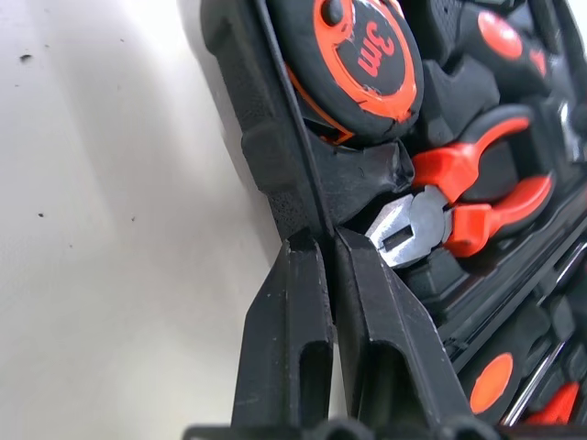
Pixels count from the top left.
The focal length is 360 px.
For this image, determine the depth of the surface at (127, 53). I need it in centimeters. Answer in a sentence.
The depth is 10.0 centimeters.

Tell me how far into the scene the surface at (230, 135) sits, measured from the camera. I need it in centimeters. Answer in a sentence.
That's 11.5 centimeters.

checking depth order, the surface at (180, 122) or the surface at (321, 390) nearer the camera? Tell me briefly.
Going with the surface at (321, 390).

